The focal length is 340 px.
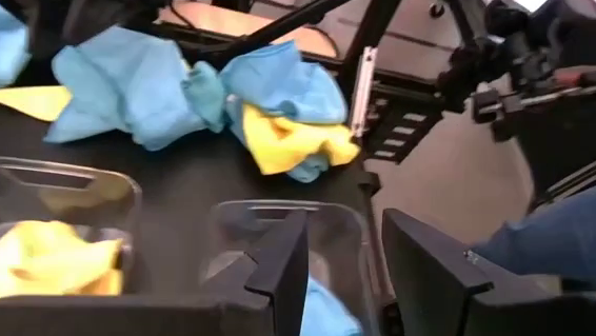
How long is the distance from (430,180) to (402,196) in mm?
226

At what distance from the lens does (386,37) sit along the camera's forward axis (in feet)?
8.048

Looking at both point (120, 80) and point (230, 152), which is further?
point (230, 152)

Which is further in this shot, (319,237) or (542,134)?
(542,134)

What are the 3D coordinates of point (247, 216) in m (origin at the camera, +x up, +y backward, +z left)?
(-0.052, -0.371, 0.054)

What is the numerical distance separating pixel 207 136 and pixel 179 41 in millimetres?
194

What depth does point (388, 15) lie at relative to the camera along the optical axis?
1.731 feet

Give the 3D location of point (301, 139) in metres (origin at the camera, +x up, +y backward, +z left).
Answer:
(0.037, -0.451, -0.005)

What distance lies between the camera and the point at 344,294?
41.0 cm

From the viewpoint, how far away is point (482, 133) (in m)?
2.124

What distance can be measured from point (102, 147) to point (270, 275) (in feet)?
1.529

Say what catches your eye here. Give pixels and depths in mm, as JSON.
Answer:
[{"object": "table", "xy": [179, 194], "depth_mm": 450}]

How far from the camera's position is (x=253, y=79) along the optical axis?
0.468 m

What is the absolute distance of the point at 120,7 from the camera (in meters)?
0.345

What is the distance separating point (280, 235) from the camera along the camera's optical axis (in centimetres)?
8.5

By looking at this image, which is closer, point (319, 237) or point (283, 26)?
point (319, 237)

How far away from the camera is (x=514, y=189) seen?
1.915 metres

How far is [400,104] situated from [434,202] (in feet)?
3.738
